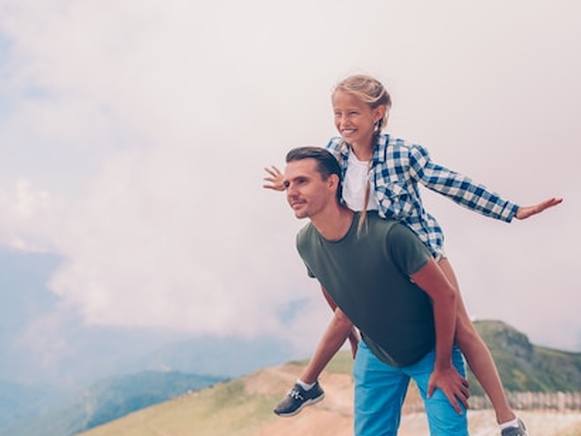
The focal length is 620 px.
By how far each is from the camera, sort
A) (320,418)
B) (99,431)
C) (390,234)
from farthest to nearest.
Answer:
(99,431) → (320,418) → (390,234)

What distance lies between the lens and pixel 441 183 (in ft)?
13.3

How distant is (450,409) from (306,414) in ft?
82.5

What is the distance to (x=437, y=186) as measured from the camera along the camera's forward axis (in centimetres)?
407

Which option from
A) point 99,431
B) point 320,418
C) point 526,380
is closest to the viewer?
point 320,418

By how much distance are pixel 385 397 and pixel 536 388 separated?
72219mm

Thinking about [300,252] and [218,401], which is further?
[218,401]

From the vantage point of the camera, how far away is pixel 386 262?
3910mm

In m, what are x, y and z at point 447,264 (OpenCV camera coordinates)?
(1.03, 0.30, 4.18)

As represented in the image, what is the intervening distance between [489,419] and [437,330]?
1593 centimetres

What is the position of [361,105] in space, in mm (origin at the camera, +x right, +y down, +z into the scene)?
(461, -736, 4116)

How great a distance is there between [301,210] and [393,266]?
0.67 meters

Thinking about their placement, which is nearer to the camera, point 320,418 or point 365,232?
point 365,232

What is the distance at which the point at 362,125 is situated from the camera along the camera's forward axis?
414 cm

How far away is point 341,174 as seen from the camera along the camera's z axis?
424 centimetres

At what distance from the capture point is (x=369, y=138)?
4.22m

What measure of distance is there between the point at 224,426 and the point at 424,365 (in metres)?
32.6

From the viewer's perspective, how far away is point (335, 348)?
496 cm

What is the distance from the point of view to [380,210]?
13.1 feet

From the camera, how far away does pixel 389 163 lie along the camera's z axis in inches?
159

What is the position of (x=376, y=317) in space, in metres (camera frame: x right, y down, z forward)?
(0.56, 0.65, 4.12)

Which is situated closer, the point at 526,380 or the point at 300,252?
the point at 300,252

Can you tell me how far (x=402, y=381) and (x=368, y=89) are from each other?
2.09 metres
